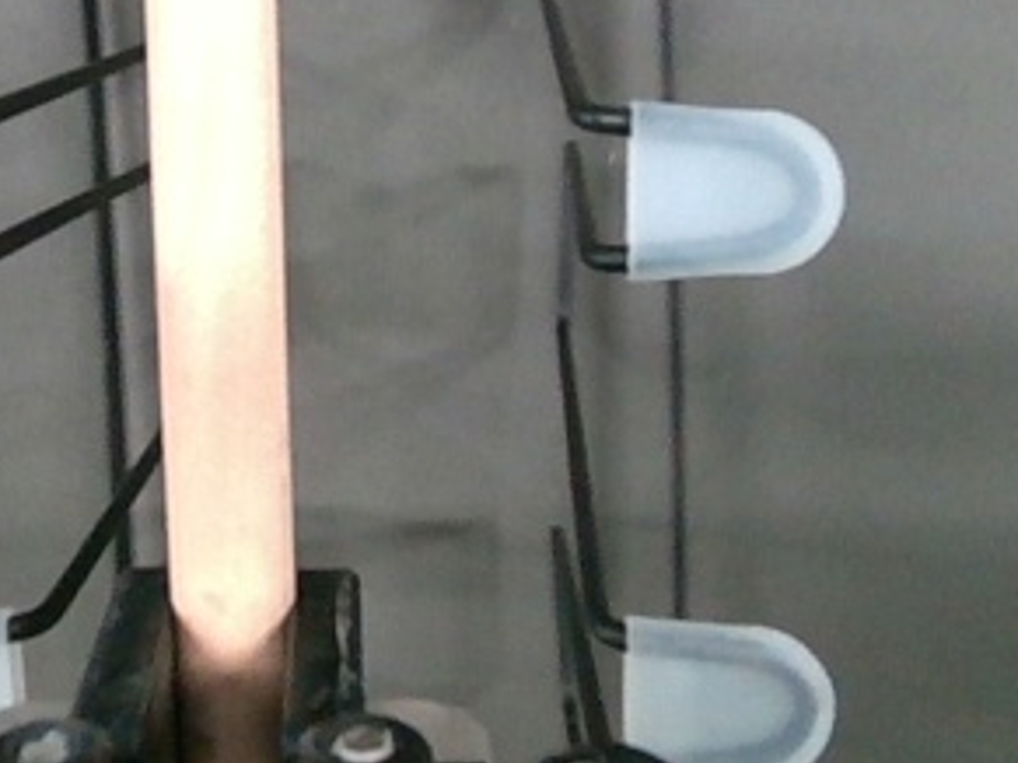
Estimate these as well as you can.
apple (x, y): not in this picture
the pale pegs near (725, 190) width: 2.4cm
